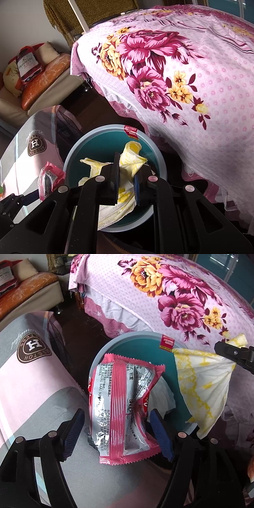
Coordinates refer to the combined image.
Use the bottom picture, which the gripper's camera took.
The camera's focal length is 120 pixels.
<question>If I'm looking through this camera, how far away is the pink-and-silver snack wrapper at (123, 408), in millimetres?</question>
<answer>102 millimetres.</answer>
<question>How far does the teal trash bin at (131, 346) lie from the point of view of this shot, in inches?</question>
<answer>It's 10.4 inches away.</answer>
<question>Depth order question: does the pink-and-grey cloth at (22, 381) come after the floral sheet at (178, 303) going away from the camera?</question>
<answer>Nope</answer>
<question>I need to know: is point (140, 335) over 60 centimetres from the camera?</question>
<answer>Nope</answer>
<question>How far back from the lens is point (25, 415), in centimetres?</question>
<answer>I'd estimate 11.4 centimetres.</answer>
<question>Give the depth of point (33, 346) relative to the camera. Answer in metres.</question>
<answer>Around 0.154 metres.</answer>
